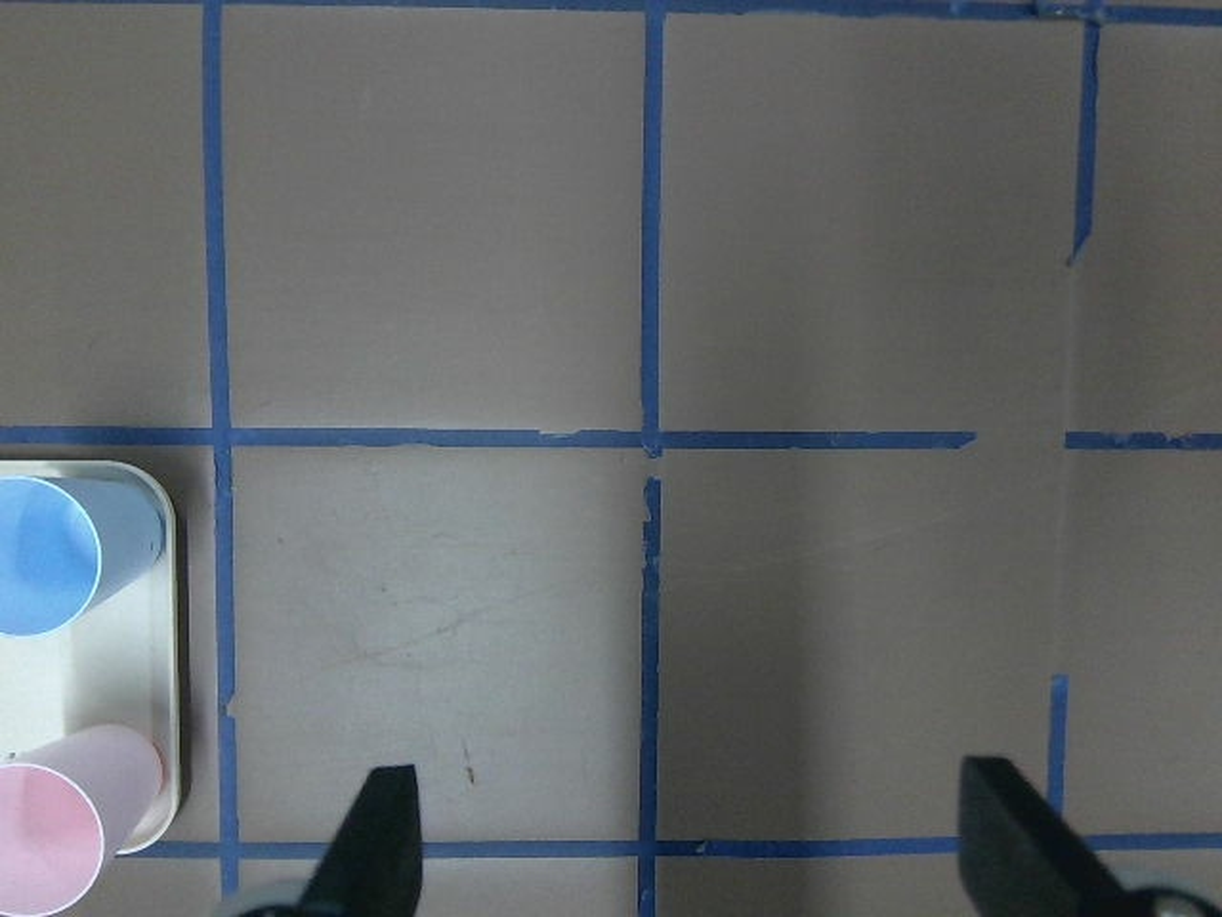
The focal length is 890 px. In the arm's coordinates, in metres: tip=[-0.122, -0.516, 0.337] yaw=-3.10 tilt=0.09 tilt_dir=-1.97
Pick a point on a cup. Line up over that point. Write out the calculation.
Cup: pixel (69, 535)
Spot straight below the gripper: (619, 546)
Error right in the picture ~ -0.301 m
Error up in the picture ~ 0.016 m
Picture right, in the arm's axes = (cos(yaw), sin(yaw)) = (cos(-3.10), sin(-3.10)) = (-0.999, -0.042)
Picture up, in the arm's axes = (-sin(yaw), cos(yaw)) = (0.042, -0.999)
Move = error right * picture right + error up * picture up = -0.301 * (-0.999, -0.042) + 0.016 * (0.042, -0.999) = (0.301, -0.003) m
Goal = tip + move = (-0.122, -0.516) + (0.301, -0.003) = (0.179, -0.519) m
Distance to move = sqrt(0.301**2 + (-0.003)**2) = 0.301 m
Lined up before the move (within 0.02 m)? 0.301 >= 0.02, so no
